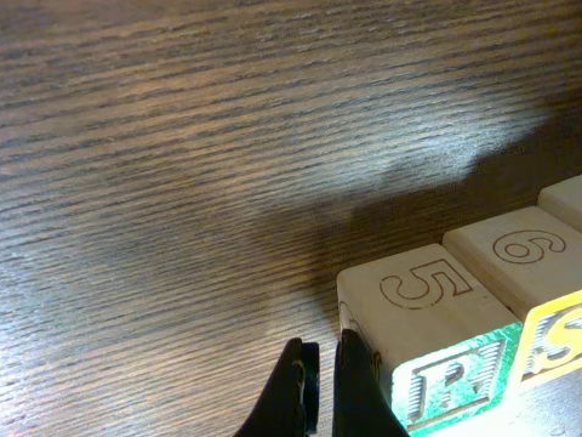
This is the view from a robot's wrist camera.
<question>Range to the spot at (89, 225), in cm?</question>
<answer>~7.7 centimetres.</answer>
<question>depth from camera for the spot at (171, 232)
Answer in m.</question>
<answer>~0.082 metres.</answer>
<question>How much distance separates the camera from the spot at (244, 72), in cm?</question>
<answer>~7.1 centimetres.</answer>
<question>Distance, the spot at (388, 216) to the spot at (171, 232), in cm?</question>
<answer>~5.0 centimetres.</answer>
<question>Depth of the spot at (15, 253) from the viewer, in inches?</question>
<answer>~3.0 inches.</answer>
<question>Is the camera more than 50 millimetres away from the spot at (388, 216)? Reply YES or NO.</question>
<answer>YES.</answer>
